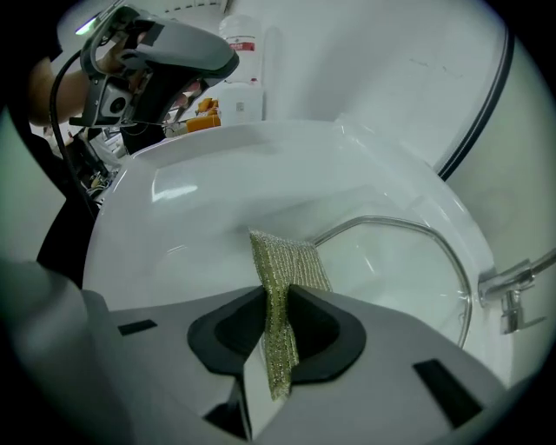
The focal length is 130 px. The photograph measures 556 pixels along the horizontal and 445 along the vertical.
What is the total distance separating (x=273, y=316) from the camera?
0.097m

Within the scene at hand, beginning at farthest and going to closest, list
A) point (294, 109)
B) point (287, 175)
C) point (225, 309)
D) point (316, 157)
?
point (294, 109)
point (316, 157)
point (287, 175)
point (225, 309)

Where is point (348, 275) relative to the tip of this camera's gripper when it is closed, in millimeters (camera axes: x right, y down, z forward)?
(132, 44, 103)

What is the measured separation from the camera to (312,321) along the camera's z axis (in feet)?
0.239

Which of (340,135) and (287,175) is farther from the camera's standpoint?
(340,135)

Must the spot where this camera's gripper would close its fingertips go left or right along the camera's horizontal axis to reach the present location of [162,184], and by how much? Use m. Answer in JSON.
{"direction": "left", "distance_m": 0.170}

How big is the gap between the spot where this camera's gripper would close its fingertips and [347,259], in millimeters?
166

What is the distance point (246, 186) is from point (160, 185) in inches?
5.36

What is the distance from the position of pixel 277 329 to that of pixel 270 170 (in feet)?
0.661

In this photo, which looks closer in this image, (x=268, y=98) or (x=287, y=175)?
(x=287, y=175)

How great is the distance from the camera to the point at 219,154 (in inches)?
7.65

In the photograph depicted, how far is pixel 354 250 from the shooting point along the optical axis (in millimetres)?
214

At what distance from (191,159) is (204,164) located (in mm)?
28

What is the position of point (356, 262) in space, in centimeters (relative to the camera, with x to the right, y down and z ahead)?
(14.3, 7.6, 21.6)

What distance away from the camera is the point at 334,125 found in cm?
28.4

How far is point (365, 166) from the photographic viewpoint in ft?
0.750

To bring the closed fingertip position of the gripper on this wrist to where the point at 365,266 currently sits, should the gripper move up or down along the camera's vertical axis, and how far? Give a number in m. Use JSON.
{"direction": "down", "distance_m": 0.033}

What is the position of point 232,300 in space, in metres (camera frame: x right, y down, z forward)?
(-0.030, 0.051, 0.074)

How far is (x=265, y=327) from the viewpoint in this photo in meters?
0.096

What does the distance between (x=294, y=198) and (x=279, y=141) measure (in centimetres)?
13.8

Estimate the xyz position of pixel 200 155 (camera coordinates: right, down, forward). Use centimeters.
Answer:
(-13.1, -10.9, 18.5)

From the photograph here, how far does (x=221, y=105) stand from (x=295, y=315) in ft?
3.620

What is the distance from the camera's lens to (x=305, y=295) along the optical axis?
83mm

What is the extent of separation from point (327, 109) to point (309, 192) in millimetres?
387

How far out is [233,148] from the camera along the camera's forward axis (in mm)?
204

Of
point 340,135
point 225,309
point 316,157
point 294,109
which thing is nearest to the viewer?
point 225,309

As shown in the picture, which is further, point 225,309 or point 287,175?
point 287,175
